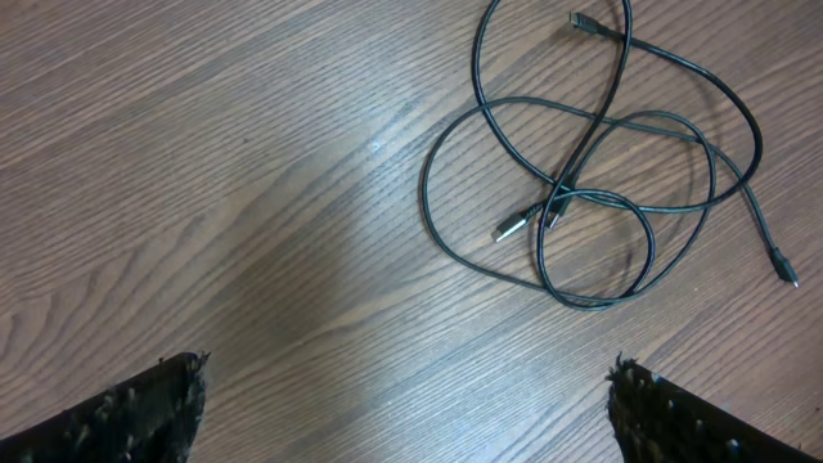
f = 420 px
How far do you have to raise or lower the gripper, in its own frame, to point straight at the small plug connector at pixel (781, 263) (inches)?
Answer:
Down: 4.5 inches
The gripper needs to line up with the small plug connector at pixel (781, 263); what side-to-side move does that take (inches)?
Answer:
Right: 12.9 inches
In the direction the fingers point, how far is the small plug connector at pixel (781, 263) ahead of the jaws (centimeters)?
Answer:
24.9 centimeters
